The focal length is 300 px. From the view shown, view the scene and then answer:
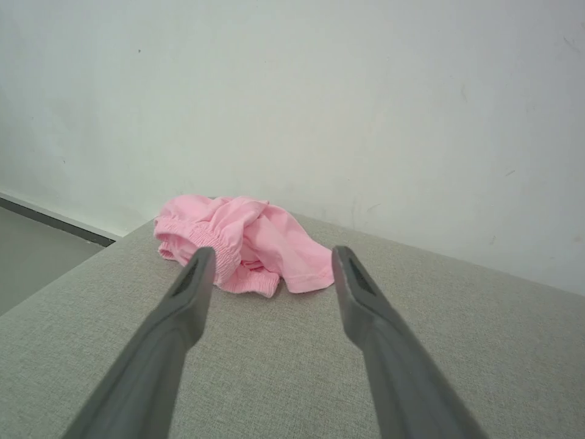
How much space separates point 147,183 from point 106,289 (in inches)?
22.30

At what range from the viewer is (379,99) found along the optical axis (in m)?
0.535

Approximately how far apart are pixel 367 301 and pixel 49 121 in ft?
3.615

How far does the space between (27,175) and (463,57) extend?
1.312 metres

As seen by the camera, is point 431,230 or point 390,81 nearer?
point 390,81

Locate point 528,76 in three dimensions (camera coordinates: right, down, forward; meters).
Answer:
(0.360, -0.218, 0.449)

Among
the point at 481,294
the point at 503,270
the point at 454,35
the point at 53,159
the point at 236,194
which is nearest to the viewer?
the point at 481,294

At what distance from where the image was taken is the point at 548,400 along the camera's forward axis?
0.815 ft

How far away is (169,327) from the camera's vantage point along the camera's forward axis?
2.86 inches

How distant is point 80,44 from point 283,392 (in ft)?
2.894

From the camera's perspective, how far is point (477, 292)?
38.0cm

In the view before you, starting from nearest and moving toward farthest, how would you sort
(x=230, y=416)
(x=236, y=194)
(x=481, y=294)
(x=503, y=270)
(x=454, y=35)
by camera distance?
(x=230, y=416) < (x=481, y=294) < (x=454, y=35) < (x=503, y=270) < (x=236, y=194)

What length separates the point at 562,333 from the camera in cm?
33.2

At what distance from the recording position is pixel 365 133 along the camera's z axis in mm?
568

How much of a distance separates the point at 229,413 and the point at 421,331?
0.193 meters

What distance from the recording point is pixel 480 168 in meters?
0.528

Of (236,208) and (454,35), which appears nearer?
(236,208)

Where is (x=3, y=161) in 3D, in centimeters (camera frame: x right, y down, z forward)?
(-103.1, -20.8, 100.1)

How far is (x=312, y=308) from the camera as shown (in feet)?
1.009

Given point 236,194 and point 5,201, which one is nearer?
point 236,194

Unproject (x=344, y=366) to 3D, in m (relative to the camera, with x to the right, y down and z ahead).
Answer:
(0.043, 0.123, 0.255)

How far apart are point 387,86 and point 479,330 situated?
0.404 meters

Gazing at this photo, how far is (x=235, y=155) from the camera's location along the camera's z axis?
0.681 meters
